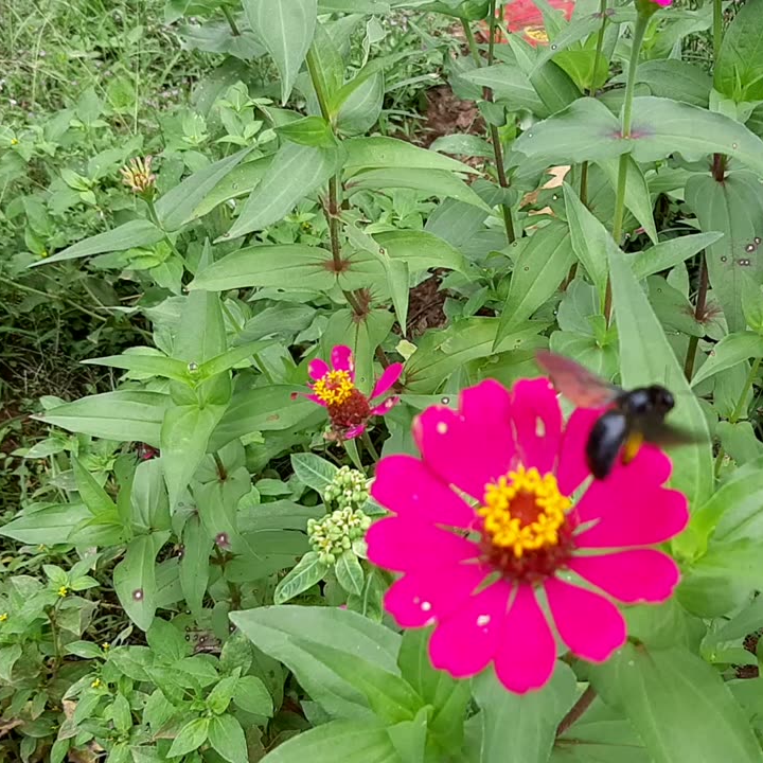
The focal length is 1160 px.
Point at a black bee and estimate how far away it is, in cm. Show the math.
Pixel: (620, 414)
Edges: (535, 358), (693, 442)
Span in the image = √((693 - 535)² + (442 - 358)²) = 179 px
Physical span ≈ 3.9 cm
Depth = focal length × physical span / span in the image = 1160 × 3.9 / 179 = 25.3 cm
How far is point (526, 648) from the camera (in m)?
0.258
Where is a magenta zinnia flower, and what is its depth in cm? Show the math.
Pixel: (520, 534)
Edges: (371, 488), (675, 583)
Span in the image = √((675 - 371)² + (583 - 488)²) = 318 px
Physical span ≈ 7.5 cm
Depth = focal length × physical span / span in the image = 1160 × 7.5 / 318 = 27.4 cm
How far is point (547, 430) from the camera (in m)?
0.281
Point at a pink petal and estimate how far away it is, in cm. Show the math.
Pixel: (414, 545)
Edges: (365, 540), (477, 551)
Span in the image = √((477 - 365)² + (551 - 540)²) = 113 px
Physical span ≈ 2.7 cm
Depth = focal length × physical span / span in the image = 1160 × 2.7 / 113 = 27.7 cm
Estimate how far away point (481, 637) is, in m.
0.260
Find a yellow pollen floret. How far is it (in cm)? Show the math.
Pixel: (511, 522)
Edges: (482, 526), (565, 496)
Span in the image = √((565 - 482)² + (526 - 496)²) = 88 px
Physical span ≈ 2.1 cm
Depth = focal length × physical span / span in the image = 1160 × 2.1 / 88 = 27.7 cm
